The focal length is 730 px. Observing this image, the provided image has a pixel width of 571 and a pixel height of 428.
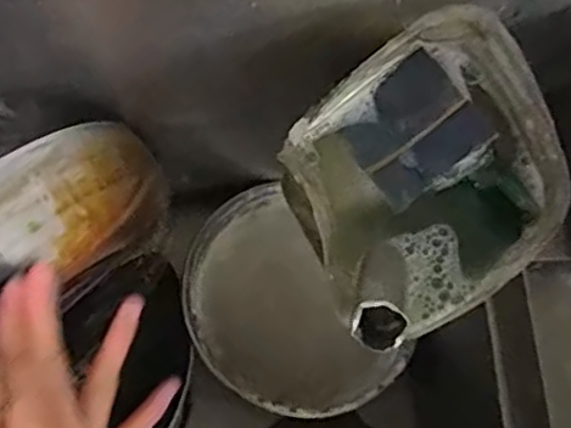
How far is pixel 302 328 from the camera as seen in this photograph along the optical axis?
24.68 inches

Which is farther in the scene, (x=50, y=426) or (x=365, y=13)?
(x=365, y=13)

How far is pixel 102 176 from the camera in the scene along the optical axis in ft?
1.375

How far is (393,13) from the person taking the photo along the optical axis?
1.291ft

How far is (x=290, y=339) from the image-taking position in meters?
0.625

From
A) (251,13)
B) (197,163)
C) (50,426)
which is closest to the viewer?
(50,426)

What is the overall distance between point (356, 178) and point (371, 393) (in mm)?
221

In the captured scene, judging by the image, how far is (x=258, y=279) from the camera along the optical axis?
2.094 feet

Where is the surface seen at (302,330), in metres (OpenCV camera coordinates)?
(0.013, 0.097, 0.627)

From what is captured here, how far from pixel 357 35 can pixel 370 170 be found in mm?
79

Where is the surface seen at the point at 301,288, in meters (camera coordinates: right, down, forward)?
(0.013, 0.063, 0.637)

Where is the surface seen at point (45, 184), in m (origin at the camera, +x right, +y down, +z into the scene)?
(-0.132, -0.017, 0.391)

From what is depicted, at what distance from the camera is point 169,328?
67.2 centimetres

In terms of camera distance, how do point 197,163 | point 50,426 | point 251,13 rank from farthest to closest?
1. point 197,163
2. point 251,13
3. point 50,426

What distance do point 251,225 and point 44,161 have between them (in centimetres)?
26.9

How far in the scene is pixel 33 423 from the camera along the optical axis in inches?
13.32

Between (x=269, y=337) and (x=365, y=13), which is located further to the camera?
(x=269, y=337)

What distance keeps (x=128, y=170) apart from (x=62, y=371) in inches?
5.01

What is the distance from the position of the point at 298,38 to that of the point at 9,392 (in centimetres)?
24.2

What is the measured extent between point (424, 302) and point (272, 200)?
0.275 m

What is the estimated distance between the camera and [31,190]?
1.258ft

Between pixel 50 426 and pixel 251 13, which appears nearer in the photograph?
pixel 50 426

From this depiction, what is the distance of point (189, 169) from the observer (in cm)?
60.7
